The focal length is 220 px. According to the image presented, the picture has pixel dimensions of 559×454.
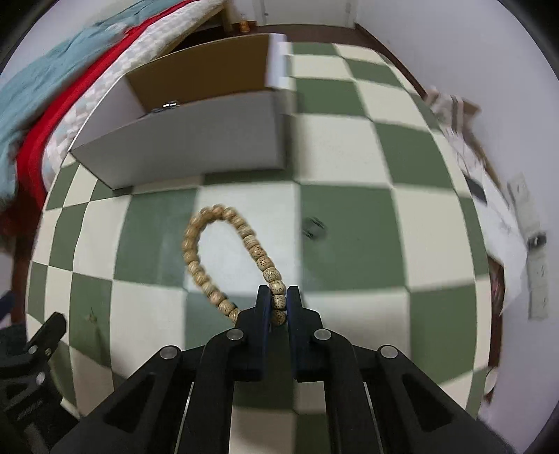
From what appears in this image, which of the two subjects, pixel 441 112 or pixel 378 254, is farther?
pixel 441 112

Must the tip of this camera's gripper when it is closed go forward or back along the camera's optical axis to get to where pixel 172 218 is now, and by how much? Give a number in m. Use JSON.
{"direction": "forward", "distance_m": 0.021}

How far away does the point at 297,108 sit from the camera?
181 millimetres

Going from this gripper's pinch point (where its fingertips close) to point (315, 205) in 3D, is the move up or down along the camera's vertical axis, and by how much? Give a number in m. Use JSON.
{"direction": "up", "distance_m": 0.058}

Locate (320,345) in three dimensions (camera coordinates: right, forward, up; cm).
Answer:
(1.5, 6.9, -3.8)

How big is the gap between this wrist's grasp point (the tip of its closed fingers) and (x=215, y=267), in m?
0.046

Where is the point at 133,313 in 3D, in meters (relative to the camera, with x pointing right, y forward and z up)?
(-0.109, 0.128, -0.057)

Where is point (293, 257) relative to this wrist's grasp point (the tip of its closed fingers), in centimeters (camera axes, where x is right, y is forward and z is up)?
(0.8, 0.7, 2.4)

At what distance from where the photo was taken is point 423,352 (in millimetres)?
107

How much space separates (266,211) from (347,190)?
0.199 feet

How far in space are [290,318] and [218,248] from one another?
0.074 meters

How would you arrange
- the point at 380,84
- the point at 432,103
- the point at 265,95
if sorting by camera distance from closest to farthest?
the point at 265,95
the point at 380,84
the point at 432,103

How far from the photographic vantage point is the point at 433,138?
16.6 centimetres

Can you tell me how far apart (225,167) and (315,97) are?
0.124 meters

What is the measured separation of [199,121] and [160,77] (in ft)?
0.462

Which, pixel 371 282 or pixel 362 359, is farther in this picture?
pixel 371 282

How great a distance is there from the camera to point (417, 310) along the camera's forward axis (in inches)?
4.64

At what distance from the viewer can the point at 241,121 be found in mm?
114

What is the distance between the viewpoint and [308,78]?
7.93 inches

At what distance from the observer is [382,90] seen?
0.193 metres

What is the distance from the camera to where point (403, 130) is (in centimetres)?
16.9

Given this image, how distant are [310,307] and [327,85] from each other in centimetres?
22.8

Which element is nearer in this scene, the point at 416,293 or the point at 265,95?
the point at 265,95

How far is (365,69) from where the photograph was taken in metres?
0.211

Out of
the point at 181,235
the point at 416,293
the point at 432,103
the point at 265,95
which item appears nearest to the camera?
the point at 265,95

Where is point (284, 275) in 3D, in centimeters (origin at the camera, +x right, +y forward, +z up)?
(0.4, 13.2, -2.3)

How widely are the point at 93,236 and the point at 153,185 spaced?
0.272 feet
